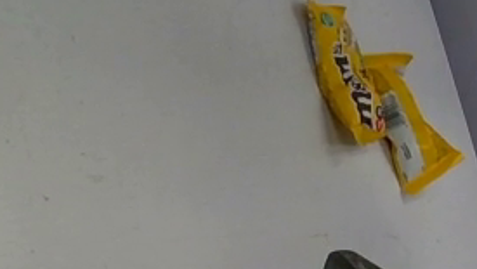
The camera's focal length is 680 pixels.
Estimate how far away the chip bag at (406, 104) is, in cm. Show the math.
Real size: about 12.0 cm
Opposite edges: (388, 54), (434, 179)
Size in pixels = sqrt((434 - 388)^2 + (179 - 54)^2) = 133 px
Depth = focal length * real size / size in pixels = 680 * 12.0 / 133 = 61.4 cm
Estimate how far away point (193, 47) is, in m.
0.460
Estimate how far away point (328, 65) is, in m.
0.554
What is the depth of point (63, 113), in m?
0.370
